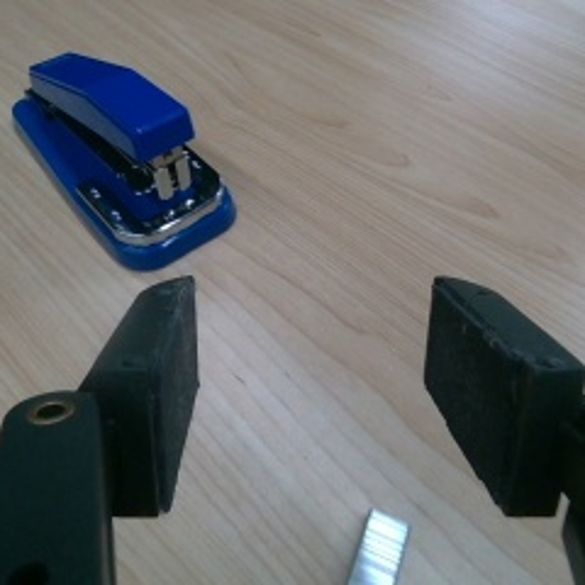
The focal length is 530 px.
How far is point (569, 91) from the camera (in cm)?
30.5
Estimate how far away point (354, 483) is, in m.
0.170
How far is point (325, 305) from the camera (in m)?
0.212
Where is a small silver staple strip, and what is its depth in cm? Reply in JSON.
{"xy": [386, 535], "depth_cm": 15.4}
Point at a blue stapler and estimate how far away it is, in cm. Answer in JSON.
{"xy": [106, 127], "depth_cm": 19.8}
